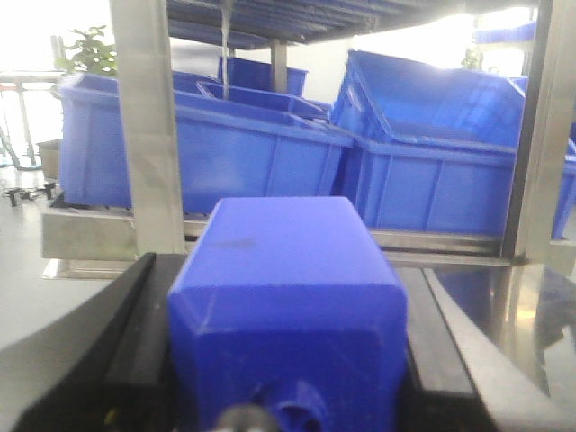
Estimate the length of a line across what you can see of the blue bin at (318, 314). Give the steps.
Real size: about 4.0 cm
Endpoints: (169, 314), (406, 314)
Size in pixels = 406 - 169 = 237 px
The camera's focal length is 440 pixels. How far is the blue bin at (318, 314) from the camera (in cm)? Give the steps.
Distance from the camera = focal length * real size / size in pixels = 440 * 4.0 / 237 = 7.4 cm
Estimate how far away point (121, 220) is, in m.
0.634
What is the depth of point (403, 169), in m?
0.767
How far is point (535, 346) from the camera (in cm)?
55.4
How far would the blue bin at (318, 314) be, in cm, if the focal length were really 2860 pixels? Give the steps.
Distance from the camera = focal length * real size / size in pixels = 2860 * 4.0 / 237 = 48.3 cm
